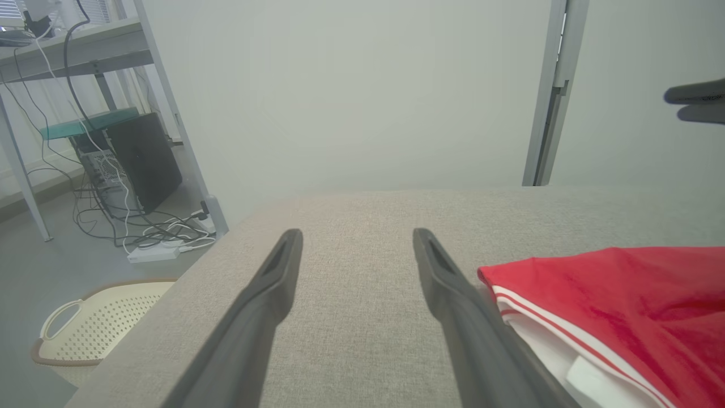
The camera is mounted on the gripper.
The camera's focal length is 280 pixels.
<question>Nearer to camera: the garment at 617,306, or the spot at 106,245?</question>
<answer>the garment at 617,306</answer>
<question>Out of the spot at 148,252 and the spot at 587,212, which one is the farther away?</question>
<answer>the spot at 148,252</answer>
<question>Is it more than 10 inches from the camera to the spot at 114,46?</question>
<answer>yes</answer>
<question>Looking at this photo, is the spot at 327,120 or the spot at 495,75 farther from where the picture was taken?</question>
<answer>the spot at 327,120</answer>
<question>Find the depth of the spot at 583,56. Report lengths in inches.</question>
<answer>22.6 inches</answer>
